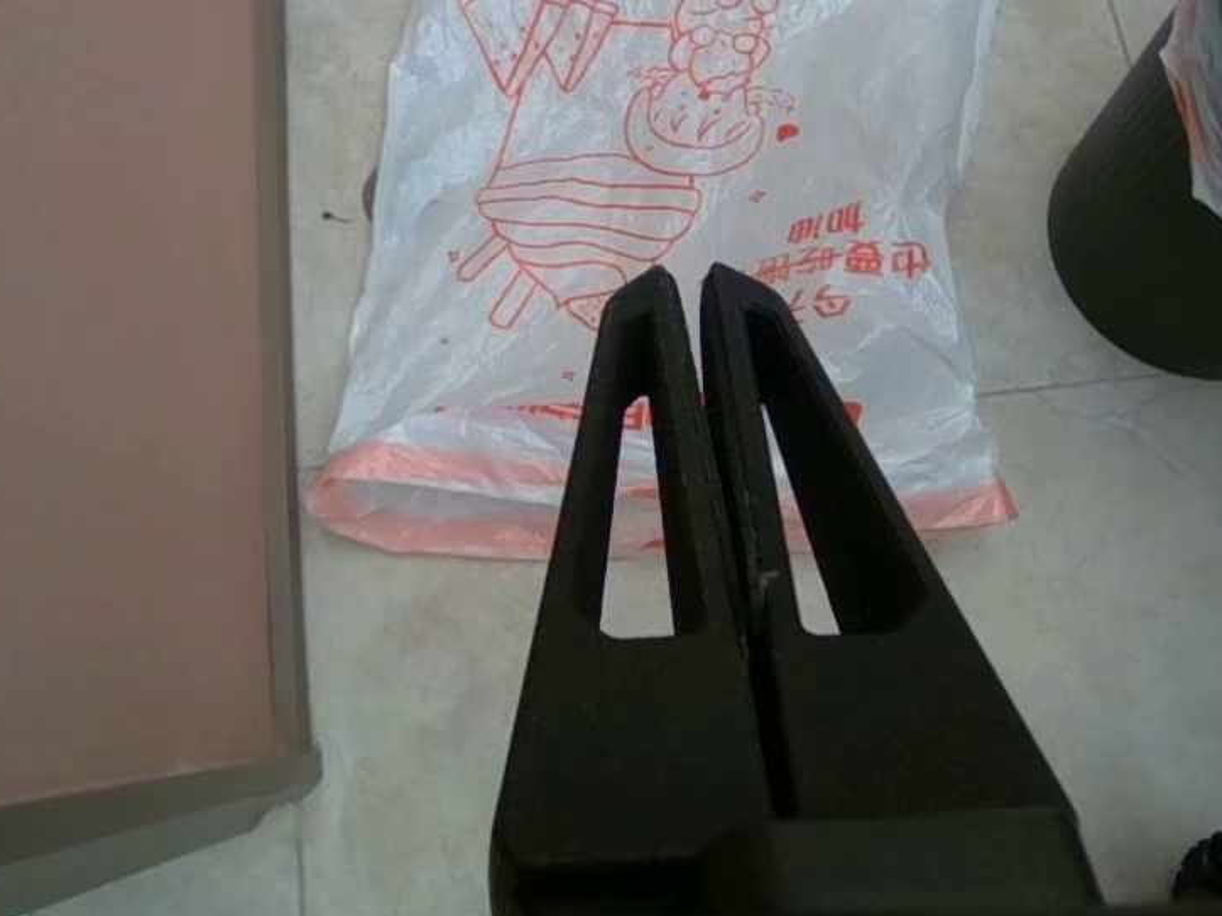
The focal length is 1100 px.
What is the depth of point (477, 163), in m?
0.73
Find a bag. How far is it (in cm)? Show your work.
Pixel: (687, 70)
Endpoints: (373, 215), (945, 247)
Size in pixels = √((945 - 373)² + (247 - 215)²) = 573 px
Actual size ≈ 35.6 cm
Distance from the camera = focal length × actual size / size in pixels = 1100 × 35.6 / 573 = 68.3 cm
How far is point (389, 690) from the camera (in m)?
0.65
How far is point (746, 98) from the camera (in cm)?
73.0
